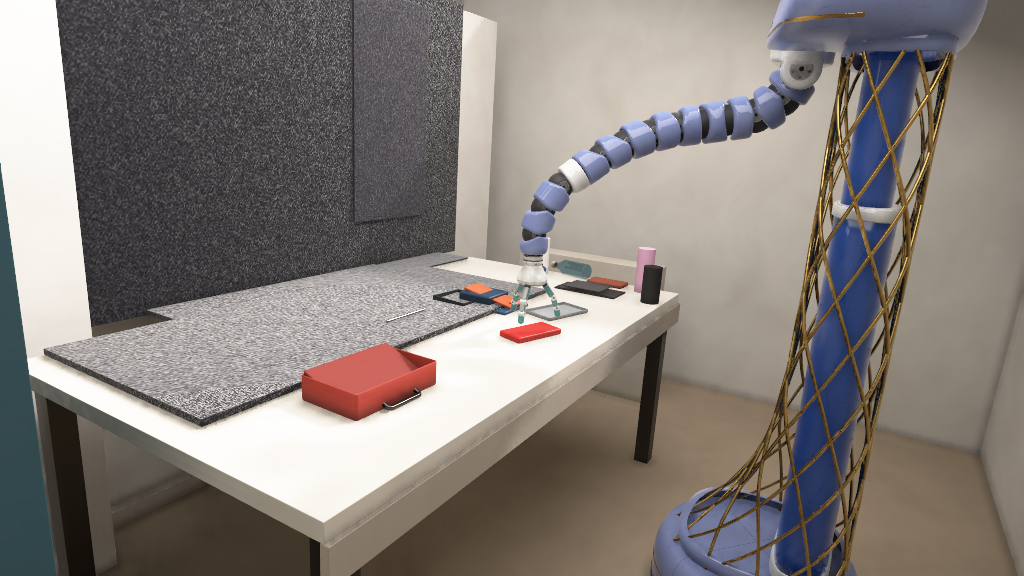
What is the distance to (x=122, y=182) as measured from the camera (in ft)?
5.652

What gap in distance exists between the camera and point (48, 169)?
5.022 ft

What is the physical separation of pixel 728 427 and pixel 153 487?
2.482 metres

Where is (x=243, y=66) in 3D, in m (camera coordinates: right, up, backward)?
(-0.866, 0.714, -1.978)

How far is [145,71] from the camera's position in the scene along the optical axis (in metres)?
1.725

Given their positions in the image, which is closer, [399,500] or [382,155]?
[399,500]

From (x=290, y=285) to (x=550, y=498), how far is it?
4.108 feet

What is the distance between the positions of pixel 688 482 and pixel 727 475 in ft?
0.650

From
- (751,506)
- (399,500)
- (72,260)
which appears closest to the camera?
(399,500)

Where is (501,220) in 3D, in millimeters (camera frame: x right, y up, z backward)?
(-69, 443, -4022)

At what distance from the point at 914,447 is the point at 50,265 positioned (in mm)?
3484

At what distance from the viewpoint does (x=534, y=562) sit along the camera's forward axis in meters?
1.975

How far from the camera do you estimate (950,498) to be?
8.199 feet

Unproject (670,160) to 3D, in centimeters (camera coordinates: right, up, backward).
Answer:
(87.6, 70.5, -339.0)

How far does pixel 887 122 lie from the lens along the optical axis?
4.457 feet

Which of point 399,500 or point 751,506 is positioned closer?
point 399,500

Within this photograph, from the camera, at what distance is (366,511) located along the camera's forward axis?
3.324ft

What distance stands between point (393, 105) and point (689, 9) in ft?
5.577

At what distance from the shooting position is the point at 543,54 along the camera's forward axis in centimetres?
366.7

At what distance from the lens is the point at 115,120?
1.680m

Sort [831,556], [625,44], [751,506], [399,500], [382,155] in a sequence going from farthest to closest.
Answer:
[625,44]
[382,155]
[751,506]
[831,556]
[399,500]

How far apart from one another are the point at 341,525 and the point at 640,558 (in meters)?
1.367

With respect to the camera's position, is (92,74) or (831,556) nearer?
(92,74)
